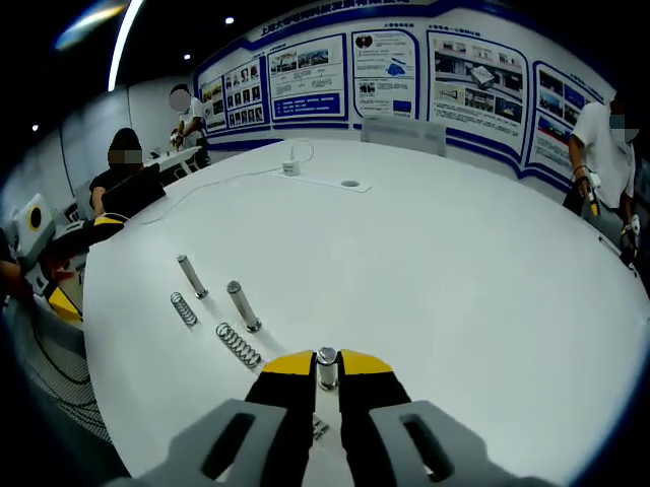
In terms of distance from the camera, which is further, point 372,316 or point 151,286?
point 151,286

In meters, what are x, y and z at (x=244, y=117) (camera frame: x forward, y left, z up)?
(2.721, 1.340, 2.141)

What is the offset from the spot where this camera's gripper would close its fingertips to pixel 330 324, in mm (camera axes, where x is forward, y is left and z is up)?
(67, 2, -6)

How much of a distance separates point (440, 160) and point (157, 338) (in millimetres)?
958

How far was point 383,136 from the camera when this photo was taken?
0.921m

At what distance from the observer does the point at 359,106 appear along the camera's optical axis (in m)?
1.827

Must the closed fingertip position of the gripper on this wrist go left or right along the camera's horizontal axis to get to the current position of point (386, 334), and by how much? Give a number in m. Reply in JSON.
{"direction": "right", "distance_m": 0.048}

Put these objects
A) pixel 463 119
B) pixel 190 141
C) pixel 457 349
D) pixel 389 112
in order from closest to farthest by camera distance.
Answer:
1. pixel 457 349
2. pixel 463 119
3. pixel 389 112
4. pixel 190 141

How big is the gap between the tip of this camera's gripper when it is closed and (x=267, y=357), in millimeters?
75

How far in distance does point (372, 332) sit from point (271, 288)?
0.386 feet

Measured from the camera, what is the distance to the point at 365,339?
0.580ft

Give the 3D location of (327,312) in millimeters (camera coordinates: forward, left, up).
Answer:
(202, 1, -59)

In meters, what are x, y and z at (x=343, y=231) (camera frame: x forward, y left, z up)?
(0.312, -0.022, 0.029)

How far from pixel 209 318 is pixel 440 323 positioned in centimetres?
23.7

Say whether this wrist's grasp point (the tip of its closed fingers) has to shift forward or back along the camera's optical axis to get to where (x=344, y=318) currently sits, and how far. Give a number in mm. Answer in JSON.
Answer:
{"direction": "forward", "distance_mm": 71}

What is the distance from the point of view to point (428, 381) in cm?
13.8

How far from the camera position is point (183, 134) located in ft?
5.962

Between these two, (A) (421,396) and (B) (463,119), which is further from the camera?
(B) (463,119)

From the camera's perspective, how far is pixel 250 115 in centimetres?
263.5

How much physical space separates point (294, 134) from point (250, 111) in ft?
3.168

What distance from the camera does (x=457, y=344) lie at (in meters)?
0.161

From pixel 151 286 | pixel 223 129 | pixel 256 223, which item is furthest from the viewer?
pixel 223 129

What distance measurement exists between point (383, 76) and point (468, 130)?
3.103 feet

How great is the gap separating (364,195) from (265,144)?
3.034m

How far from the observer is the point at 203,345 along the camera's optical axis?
0.169 meters

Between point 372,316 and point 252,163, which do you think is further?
point 252,163

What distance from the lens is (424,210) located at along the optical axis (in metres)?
0.365
